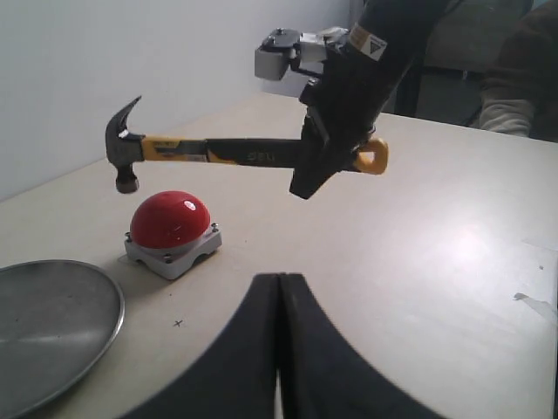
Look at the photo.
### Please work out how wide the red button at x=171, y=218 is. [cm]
About 8.8 cm

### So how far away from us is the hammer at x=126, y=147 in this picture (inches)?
About 15.2 in

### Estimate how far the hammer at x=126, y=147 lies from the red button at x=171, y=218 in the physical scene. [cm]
About 11.9 cm

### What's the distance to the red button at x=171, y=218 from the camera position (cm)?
About 48.1 cm

